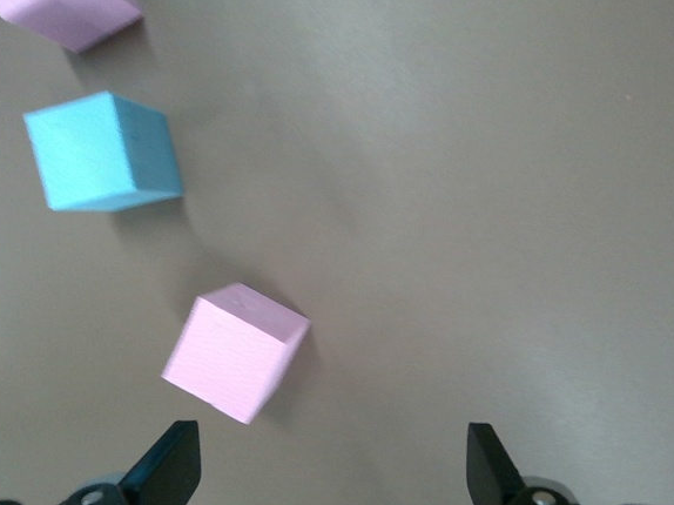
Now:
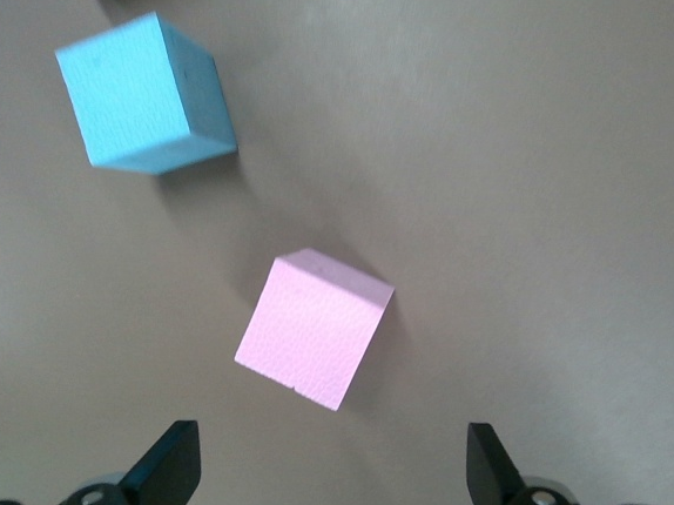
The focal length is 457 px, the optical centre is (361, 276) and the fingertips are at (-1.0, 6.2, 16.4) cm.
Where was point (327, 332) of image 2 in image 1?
[240, 359]
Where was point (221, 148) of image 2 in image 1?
[167, 195]
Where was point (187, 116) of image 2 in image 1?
[133, 175]
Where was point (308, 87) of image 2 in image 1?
[245, 147]
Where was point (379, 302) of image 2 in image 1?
[290, 336]
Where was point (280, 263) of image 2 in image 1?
[203, 301]
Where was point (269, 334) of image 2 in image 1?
[192, 358]
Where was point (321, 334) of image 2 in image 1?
[235, 361]
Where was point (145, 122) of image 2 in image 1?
[97, 178]
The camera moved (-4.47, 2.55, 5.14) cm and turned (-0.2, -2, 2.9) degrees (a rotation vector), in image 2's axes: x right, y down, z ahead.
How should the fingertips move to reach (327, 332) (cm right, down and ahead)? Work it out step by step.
Match in image 1: (240, 359)
Lens distortion: small
Corrected for the turn = (240, 359) rotated by (0.2, 2, -2.9) degrees = (261, 362)
Disparity in x = 261 - 327 = -66 px
Pixels from centre = 261 - 361 = -100 px
Depth = (focal length * move right - pixels from centre * move ahead) / disparity = (457 * (-4.47) - (-100) * 5.14) / (-66) = (-2042.79 - (-514)) / (-66) = -1528.79 / (-66) = 23.2 cm
Right of the camera = (x - centre x) * depth / focal length = (327 - 361) * 23.2 / 457 = -1.7 cm
Down from the camera = (y - centre y) * depth / focal length = (332 - 276) * 23.2 / 457 = 2.8 cm
Offset = (right, down, depth) - fingertips = (-1.7, 2.8, 23.2) - (-1.0, 6.2, 16.4) = (-0.7, -3.4, 6.8) cm
Between the fingers? no
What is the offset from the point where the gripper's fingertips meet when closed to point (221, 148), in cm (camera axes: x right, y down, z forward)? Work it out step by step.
Match in image 1: (167, 195)
Lens distortion: small
Corrected for the turn = (167, 195) rotated by (0.2, 2, -2.9) degrees = (182, 204)
Disparity in y = 204 - 148 = 56 px
Pixels from centre = 204 - 276 = -72 px
Depth = (focal length * move down - pixels from centre * move ahead) / disparity = (457 * 2.55 - (-72) * 5.14) / 56 = (1165.35 - (-370.08)) / 56 = 1535.43 / 56 = 27.4 cm
Right of the camera = (x - centre x) * depth / focal length = (221 - 361) * 27.4 / 457 = -8.4 cm
Down from the camera = (y - centre y) * depth / focal length = (148 - 276) * 27.4 / 457 = -7.7 cm
Offset = (right, down, depth) - fingertips = (-8.4, -7.7, 27.4) - (-1.0, 6.2, 16.4) = (-7.4, -13.9, 11.0) cm
Between the fingers? no
